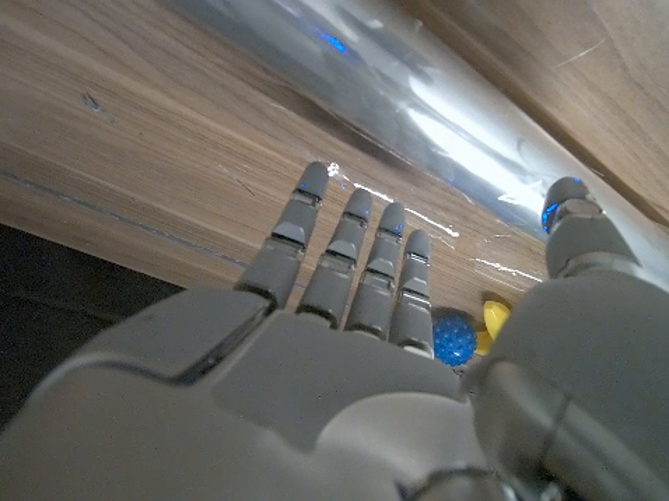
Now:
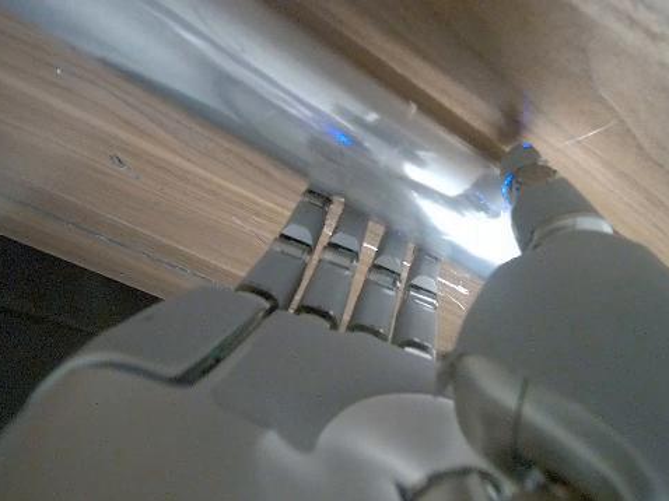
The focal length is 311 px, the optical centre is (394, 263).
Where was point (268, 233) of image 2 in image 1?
[256, 182]
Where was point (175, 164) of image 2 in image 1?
[158, 103]
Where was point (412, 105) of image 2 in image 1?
[417, 21]
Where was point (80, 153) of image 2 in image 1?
[45, 92]
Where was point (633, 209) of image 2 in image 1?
[614, 135]
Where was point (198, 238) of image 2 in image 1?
[178, 193]
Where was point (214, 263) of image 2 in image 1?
[196, 223]
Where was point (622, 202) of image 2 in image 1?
[604, 128]
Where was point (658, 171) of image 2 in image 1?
[638, 93]
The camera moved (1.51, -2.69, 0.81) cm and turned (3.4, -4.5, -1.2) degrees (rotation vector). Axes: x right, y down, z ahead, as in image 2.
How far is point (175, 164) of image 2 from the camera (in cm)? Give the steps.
In image 1: (158, 103)
Lens distortion: small, but non-square pixels can throw off triangulation
Depth by eye ~ 23.1 cm
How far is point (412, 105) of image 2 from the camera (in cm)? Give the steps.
In image 1: (417, 21)
Lens distortion: small, but non-square pixels can throw off triangulation
Depth by eye ~ 12.8 cm
